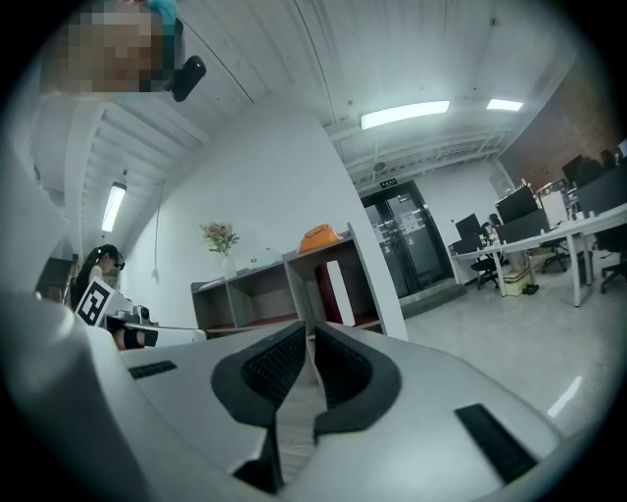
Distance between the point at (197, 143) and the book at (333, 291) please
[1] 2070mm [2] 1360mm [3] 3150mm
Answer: [1]
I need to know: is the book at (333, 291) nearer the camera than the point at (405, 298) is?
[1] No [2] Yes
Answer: [2]
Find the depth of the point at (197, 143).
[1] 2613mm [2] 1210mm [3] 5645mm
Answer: [2]
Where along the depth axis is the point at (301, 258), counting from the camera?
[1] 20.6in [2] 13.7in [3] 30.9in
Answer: [1]
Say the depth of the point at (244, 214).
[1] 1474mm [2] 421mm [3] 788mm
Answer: [3]
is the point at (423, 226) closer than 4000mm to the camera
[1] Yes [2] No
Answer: [1]
